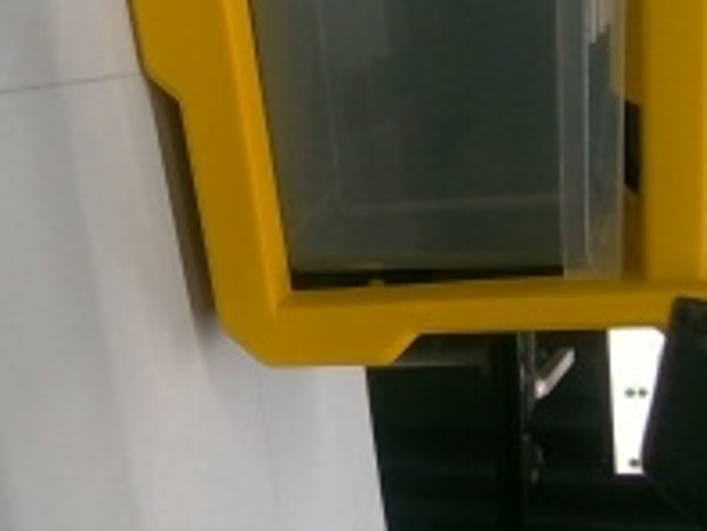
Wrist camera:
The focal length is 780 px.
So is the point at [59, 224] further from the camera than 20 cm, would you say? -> No.
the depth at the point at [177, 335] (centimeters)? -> 19.4 cm.
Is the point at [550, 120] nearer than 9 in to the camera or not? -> Yes.
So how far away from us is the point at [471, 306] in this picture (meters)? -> 0.187 m.
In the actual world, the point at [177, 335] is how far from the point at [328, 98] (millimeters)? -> 69 mm.
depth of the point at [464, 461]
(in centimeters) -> 155.0 cm.
